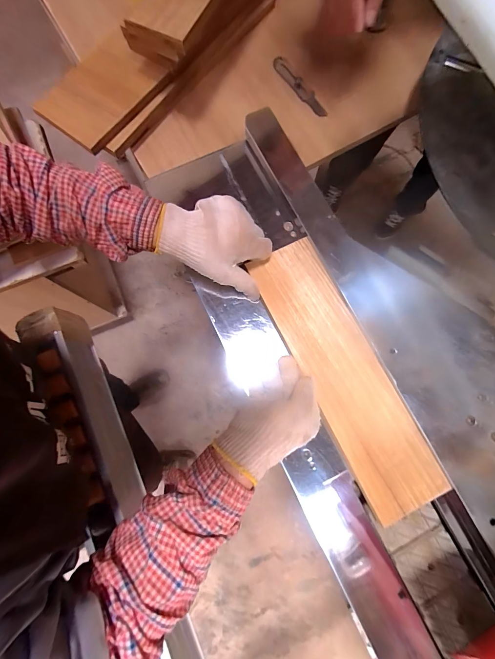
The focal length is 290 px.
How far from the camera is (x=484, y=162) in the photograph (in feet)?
1.467

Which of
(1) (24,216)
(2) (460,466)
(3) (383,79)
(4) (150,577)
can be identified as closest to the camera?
(4) (150,577)

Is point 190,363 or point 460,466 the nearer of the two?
point 460,466

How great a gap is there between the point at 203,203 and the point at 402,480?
0.427 m

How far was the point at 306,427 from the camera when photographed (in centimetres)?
31.1

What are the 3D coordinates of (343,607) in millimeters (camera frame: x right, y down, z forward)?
(355, 1026, 1058)

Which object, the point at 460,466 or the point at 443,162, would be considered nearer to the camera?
the point at 460,466

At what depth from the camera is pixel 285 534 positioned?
1.119 metres

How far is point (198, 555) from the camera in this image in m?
0.269

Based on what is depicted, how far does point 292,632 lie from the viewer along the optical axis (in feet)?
3.407

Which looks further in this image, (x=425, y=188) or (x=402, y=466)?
(x=425, y=188)

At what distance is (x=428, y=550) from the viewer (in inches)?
14.12

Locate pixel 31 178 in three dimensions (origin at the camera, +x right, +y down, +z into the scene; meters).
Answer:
(-0.230, -0.161, 0.305)

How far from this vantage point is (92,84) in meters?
0.495

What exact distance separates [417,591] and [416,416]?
8.34 inches

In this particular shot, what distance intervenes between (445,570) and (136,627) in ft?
1.183

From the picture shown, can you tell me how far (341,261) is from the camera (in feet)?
1.321

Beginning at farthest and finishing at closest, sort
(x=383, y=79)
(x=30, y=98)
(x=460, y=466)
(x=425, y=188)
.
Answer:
(x=30, y=98) > (x=425, y=188) > (x=383, y=79) > (x=460, y=466)

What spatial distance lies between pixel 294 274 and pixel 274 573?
1.225 meters

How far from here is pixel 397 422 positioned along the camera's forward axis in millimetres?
367

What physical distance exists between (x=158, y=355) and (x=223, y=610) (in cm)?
99.2

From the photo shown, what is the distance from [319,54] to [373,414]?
2.379ft

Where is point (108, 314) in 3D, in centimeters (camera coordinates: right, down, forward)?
(-54.4, -6.0, 112.4)
